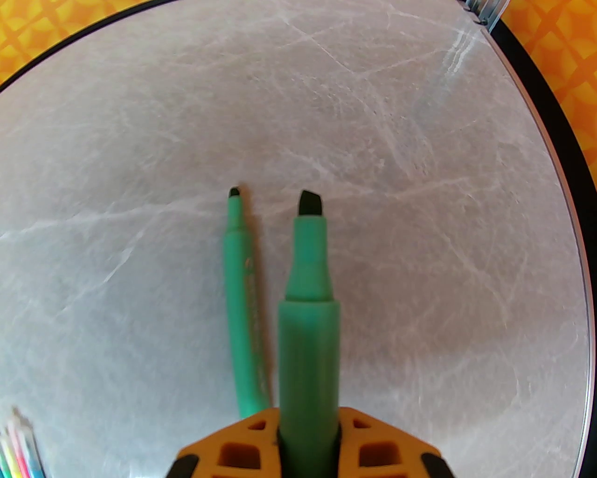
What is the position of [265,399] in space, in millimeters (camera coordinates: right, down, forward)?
(-18, 70, 144)

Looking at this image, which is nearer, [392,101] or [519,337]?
[519,337]

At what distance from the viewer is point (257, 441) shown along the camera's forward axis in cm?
6.8

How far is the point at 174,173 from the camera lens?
16.9cm

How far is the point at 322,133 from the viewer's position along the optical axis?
0.176m

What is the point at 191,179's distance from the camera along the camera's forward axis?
16.8 cm

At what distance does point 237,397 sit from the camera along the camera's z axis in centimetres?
13.8

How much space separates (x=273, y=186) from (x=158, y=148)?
0.080 m

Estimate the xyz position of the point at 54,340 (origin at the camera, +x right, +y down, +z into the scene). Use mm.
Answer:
(-162, 53, 147)

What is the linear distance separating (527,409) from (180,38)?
384 mm

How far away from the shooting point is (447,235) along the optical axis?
16.6cm

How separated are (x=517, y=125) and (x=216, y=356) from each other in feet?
0.885

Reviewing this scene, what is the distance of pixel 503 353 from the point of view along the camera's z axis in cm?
15.4

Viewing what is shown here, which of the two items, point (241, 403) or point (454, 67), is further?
point (454, 67)

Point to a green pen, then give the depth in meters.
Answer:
(309,290), 0.069 meters

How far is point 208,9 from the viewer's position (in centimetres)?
20.3

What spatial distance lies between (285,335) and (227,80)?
0.611 ft

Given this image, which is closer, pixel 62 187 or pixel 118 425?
pixel 118 425
